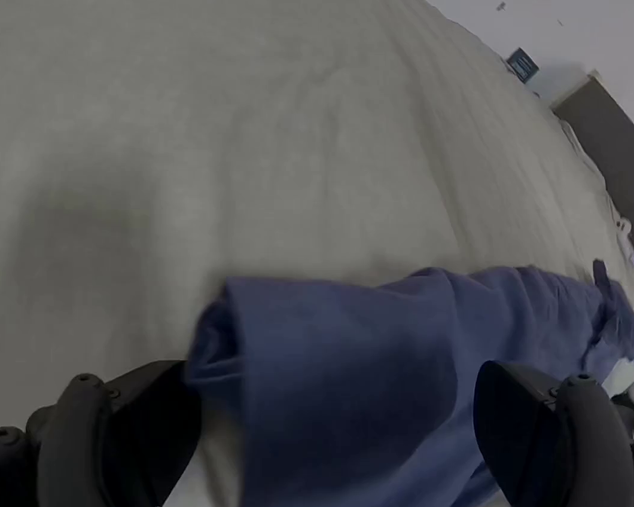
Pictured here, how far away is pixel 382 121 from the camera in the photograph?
0.759 ft

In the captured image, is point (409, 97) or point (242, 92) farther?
point (409, 97)

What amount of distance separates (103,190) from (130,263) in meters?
0.029

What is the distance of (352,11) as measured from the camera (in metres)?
0.309

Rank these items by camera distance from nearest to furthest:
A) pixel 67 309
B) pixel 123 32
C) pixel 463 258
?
pixel 67 309, pixel 123 32, pixel 463 258

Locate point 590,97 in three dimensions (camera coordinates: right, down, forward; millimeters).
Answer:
(1214, -658, 1060)

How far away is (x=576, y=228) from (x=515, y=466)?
616mm

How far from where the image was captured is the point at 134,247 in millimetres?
105

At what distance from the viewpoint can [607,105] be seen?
986 millimetres

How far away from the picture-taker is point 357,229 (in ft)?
0.558

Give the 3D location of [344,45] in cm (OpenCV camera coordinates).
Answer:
(2.1, -17.8, 25.4)

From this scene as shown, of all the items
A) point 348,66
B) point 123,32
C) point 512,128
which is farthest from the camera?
point 512,128

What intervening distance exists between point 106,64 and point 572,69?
5.910 feet

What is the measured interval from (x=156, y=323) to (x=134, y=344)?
0.033 feet

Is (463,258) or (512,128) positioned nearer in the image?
(463,258)

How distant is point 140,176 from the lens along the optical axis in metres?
0.114

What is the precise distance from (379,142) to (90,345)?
0.199 meters

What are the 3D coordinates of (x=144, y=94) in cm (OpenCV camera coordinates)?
(-7.8, -6.7, 12.7)

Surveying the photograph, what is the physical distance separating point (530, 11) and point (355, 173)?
4.554ft

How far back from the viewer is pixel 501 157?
0.377 m

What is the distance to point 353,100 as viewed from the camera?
22.1 centimetres

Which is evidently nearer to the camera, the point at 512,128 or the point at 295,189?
the point at 295,189

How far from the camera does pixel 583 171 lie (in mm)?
898
